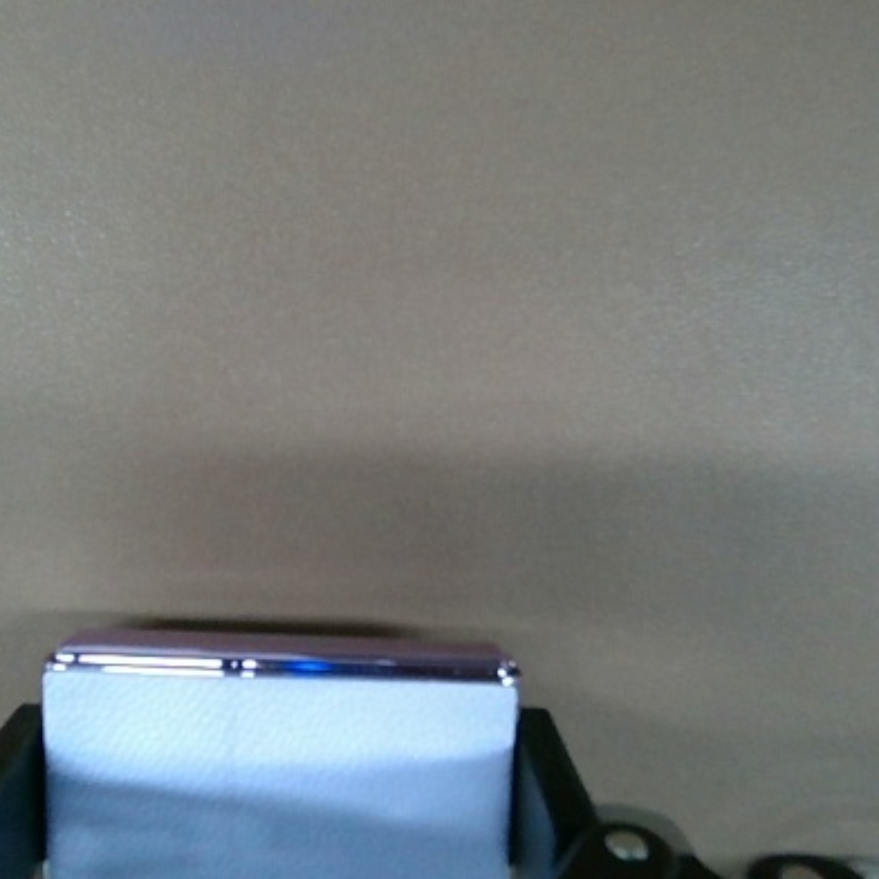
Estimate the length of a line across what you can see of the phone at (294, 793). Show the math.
Actual size: about 7.2 cm
Edge pixels: (48, 793), (510, 793)
Apparent size = 510 - 48 = 462 px
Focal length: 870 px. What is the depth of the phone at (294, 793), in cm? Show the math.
Depth = focal length * actual size / apparent size = 870 * 7.2 / 462 = 13.6 cm
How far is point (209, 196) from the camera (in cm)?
15.7
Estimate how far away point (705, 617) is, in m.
0.168
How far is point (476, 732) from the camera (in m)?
0.135
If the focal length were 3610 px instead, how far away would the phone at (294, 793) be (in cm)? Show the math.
Depth = focal length * actual size / apparent size = 3610 * 7.2 / 462 = 56.3 cm
